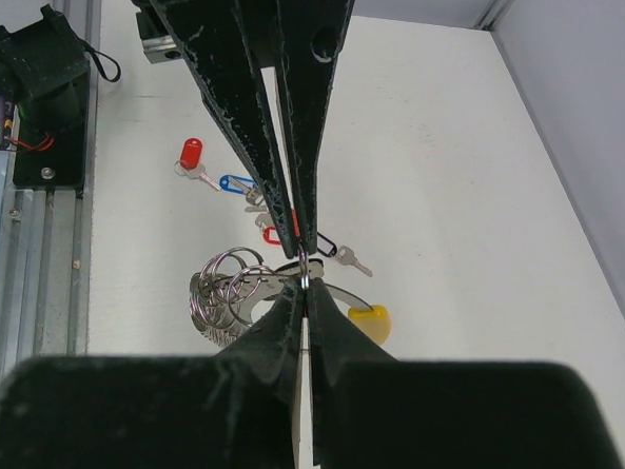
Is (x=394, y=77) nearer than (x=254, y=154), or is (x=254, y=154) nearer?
(x=254, y=154)

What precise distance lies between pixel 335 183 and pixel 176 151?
0.696 ft

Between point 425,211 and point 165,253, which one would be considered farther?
point 425,211

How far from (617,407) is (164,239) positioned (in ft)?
1.986

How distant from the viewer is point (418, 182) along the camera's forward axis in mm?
602

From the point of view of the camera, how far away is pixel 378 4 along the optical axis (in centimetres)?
78.4

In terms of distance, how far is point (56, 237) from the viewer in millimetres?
441

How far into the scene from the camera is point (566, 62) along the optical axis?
69.1cm

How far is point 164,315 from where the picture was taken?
433 mm

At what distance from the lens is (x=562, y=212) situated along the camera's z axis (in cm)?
65.2

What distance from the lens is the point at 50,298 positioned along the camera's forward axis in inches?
16.26

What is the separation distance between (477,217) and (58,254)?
1.783ft

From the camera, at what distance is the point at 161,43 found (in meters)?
0.154

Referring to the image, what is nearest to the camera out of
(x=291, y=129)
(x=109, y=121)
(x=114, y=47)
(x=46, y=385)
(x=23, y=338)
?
(x=46, y=385)

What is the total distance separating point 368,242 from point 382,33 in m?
0.420

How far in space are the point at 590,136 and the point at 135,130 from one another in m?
0.687

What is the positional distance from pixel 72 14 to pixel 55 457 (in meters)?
0.710

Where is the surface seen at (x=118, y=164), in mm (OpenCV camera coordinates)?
(-235, -84, 493)

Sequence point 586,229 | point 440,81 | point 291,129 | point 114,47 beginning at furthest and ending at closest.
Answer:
point 440,81 > point 586,229 > point 114,47 > point 291,129

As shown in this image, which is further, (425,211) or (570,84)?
(570,84)

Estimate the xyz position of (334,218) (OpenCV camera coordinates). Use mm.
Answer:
(29, -21, 538)

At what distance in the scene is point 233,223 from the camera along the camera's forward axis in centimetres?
49.8

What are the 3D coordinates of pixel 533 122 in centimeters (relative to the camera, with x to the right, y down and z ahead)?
(40.0, -20.2, 73.9)
